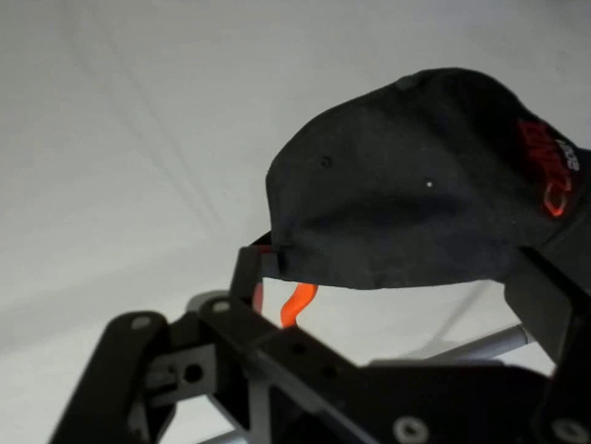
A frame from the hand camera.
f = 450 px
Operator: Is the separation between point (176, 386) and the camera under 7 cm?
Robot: no
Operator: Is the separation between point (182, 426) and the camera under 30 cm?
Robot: no
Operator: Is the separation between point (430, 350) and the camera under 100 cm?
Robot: yes
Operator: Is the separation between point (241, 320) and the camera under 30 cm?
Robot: yes
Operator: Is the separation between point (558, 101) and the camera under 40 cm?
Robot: no
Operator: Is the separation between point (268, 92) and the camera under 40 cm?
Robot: no
